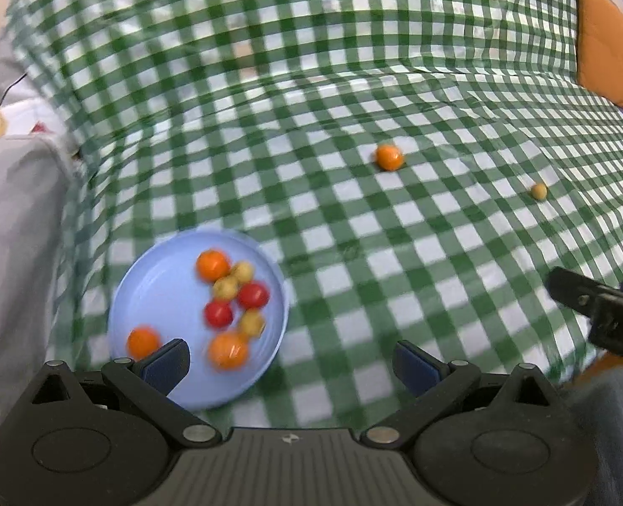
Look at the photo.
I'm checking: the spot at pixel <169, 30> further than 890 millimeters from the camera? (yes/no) No
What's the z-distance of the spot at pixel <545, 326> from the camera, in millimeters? Around 279 millimeters.
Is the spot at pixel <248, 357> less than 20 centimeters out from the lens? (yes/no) No
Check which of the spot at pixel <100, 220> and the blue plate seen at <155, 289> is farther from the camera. The spot at pixel <100, 220>, by depth.
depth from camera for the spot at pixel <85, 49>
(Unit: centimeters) Maybe 34.9 centimeters.
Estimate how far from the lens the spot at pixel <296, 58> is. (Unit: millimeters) About 519 millimeters.
